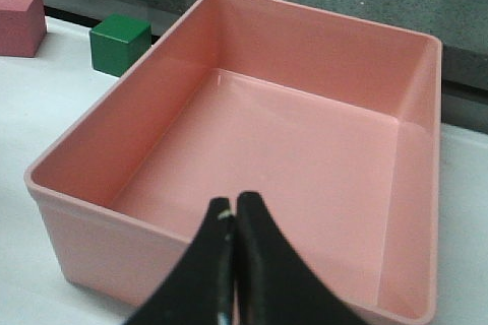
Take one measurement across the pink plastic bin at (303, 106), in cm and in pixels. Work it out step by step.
True size ≈ 24.6 cm
Opposite edges: (69, 130), (437, 183)
Apparent size = √((437 - 69)² + (183 - 130)²) = 372 px
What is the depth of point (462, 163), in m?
0.50
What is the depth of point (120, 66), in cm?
55.0
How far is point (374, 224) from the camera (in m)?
0.42
